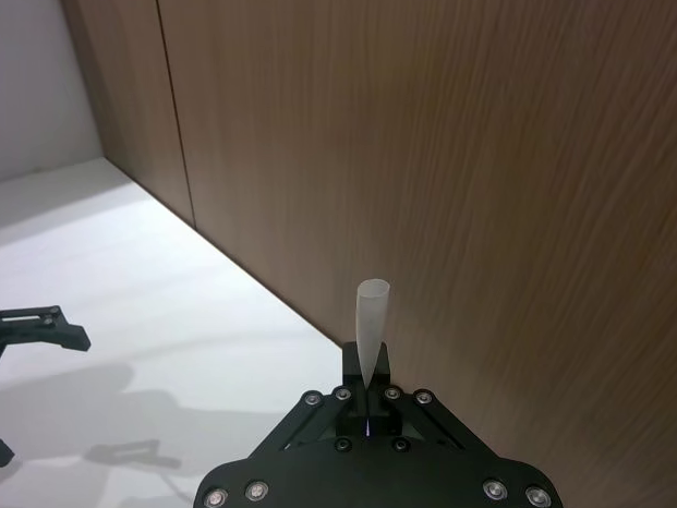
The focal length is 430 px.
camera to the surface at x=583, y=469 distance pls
33.6 cm
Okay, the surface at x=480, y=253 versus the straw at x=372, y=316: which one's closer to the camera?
The straw at x=372, y=316
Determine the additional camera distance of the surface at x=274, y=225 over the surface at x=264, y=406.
6.7 cm
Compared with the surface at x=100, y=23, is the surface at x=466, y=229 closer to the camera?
Yes
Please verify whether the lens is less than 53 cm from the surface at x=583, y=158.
Yes
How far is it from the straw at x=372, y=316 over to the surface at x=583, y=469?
30.1 cm
